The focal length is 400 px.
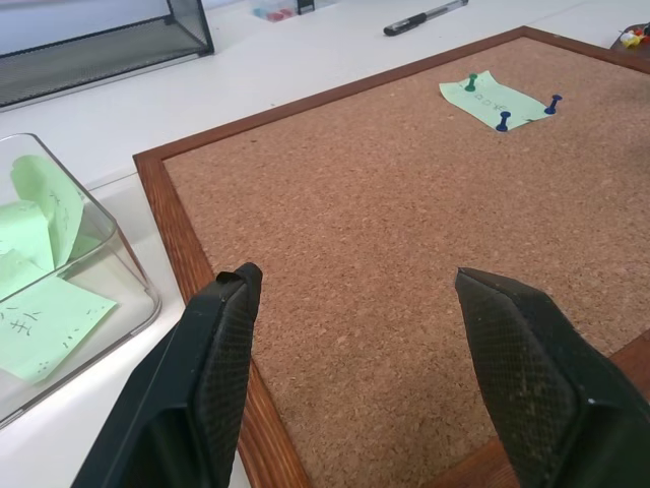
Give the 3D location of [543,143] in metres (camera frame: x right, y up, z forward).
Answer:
(0.141, 0.067, 0.256)

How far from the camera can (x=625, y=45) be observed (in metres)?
0.359

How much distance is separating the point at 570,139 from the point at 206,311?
0.267 metres

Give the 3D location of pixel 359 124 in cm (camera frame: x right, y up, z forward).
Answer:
(2.5, 9.1, 29.8)

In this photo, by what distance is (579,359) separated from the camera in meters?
0.063

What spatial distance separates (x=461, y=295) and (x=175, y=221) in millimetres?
180

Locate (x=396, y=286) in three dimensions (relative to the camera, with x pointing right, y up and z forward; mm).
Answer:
(33, -18, 187)

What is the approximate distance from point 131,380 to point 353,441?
9.9 cm

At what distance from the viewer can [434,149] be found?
26.3 cm

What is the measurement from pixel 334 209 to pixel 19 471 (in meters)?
0.181

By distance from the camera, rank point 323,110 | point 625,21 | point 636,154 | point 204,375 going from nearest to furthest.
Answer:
point 204,375
point 636,154
point 323,110
point 625,21

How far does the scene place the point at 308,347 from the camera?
16.9 cm

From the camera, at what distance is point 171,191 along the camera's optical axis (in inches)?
10.17

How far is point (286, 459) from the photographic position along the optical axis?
139 mm

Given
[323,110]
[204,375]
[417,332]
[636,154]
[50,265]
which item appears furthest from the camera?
[323,110]

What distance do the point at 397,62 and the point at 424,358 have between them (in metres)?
0.338

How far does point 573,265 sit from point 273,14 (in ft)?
1.726

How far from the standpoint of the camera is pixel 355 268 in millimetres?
197

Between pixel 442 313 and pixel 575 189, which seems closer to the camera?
pixel 442 313

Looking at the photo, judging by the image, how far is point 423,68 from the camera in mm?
356

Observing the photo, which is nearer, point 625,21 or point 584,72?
point 584,72

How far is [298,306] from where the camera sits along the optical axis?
184 mm
